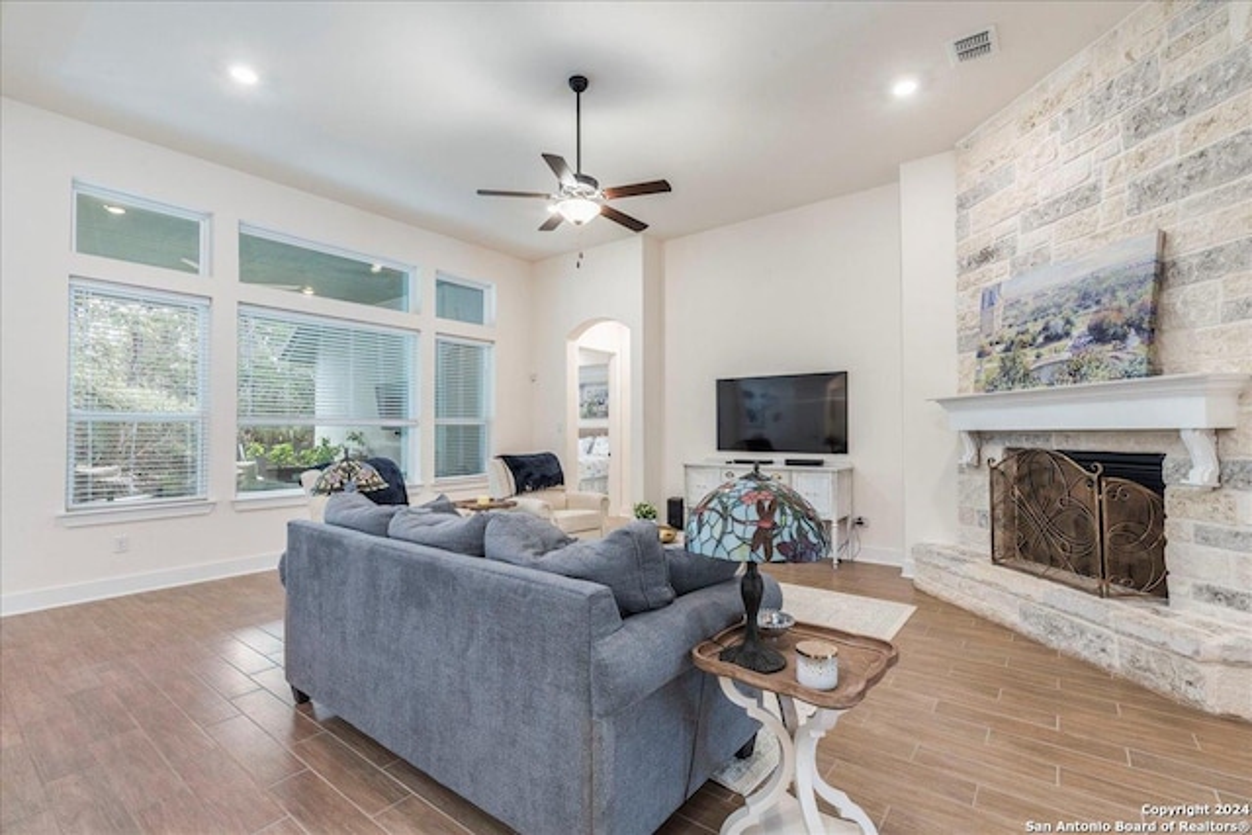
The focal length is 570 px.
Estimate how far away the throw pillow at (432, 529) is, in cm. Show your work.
Edge pixels: (387, 527), (484, 536)
Physical size ≈ 34.5 cm
Apparent size = √((484 − 387)² + (536 − 527)²) = 97 px
Distance from the camera = focal length × physical size / apparent size = 570 × 34.5 / 97 = 202.7 cm
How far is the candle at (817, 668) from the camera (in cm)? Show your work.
Edge pixels: (817, 640), (817, 690)
Physical size ≈ 12.7 cm
Apparent size = 690 − 640 = 50 px
Distance from the camera = focal length × physical size / apparent size = 570 × 12.7 / 50 = 144.8 cm
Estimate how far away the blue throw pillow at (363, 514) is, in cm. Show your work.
Edge pixels: (325, 504), (391, 520)
Physical size ≈ 29.2 cm
Apparent size = √((391 − 325)² + (520 − 504)²) = 68 px
Distance from the camera = focal length × physical size / apparent size = 570 × 29.2 / 68 = 244.8 cm
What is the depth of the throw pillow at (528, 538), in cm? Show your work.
Edge pixels: (486, 523), (572, 541)
Physical size ≈ 29.1 cm
Apparent size = √((572 − 486)² + (541 − 523)²) = 88 px
Distance from the camera = focal length × physical size / apparent size = 570 × 29.1 / 88 = 188.5 cm
